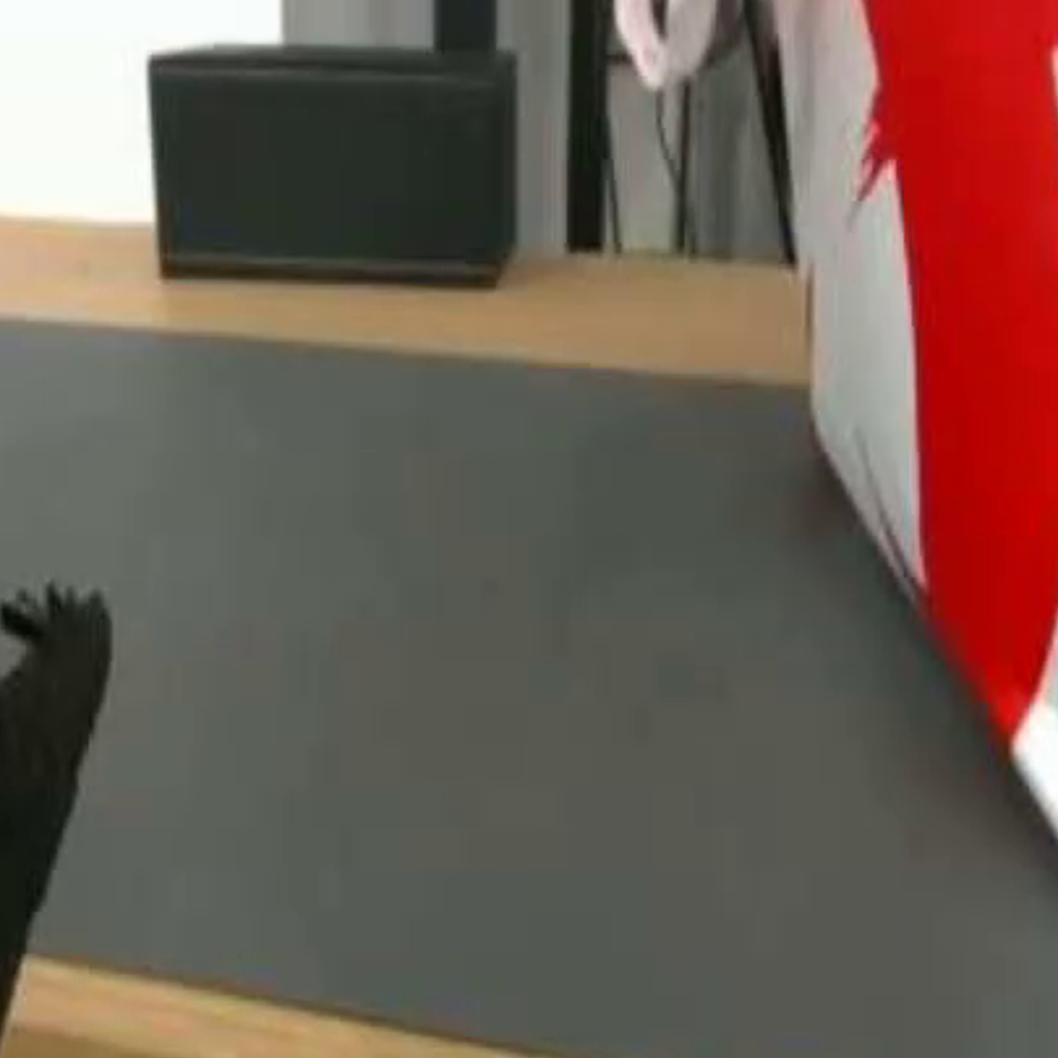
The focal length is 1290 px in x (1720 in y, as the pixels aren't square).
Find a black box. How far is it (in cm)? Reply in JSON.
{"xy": [306, 160], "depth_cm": 72.1}
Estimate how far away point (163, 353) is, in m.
0.610
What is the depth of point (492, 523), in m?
0.444
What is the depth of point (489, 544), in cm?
42.6
